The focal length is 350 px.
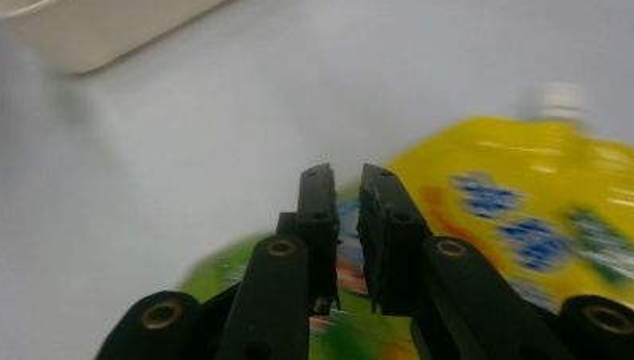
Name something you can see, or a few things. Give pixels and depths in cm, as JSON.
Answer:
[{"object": "blurred pouch", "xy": [530, 210], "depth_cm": 13.8}]

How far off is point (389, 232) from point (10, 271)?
7.32 inches

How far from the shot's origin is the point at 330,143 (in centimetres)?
17.6

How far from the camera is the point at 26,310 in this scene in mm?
153

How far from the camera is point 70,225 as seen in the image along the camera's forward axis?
0.167 meters

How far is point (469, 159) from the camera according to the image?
0.490 ft

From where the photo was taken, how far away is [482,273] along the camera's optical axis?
2.49 inches

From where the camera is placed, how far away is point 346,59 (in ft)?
0.652

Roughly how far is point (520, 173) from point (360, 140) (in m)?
0.073

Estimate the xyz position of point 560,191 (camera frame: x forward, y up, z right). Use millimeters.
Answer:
(141, -5, 99)

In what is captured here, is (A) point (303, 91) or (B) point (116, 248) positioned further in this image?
(A) point (303, 91)

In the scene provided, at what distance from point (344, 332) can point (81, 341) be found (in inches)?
4.51

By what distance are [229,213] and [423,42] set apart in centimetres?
14.6

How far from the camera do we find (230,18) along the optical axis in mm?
218

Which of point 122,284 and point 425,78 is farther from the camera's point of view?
point 425,78

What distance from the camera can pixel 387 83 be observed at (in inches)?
7.48

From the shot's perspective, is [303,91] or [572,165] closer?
[572,165]

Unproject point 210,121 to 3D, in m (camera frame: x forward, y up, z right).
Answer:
(0.186, 0.032, -0.058)
